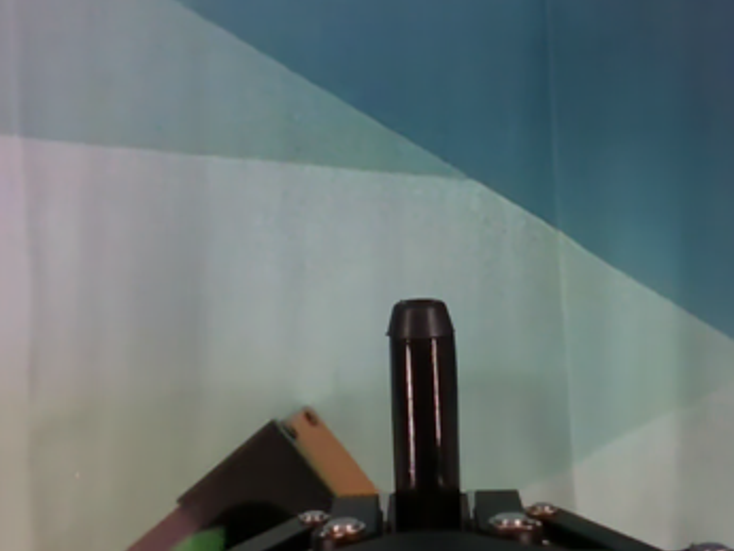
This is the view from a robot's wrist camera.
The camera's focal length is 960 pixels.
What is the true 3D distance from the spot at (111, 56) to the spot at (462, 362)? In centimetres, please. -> Approximately 18.9 cm.
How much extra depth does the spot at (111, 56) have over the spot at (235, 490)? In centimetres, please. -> Around 8.7 cm, I think.
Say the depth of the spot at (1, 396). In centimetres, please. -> It's roughly 39.9 cm from the lens.
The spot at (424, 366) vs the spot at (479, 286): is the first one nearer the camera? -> Yes.
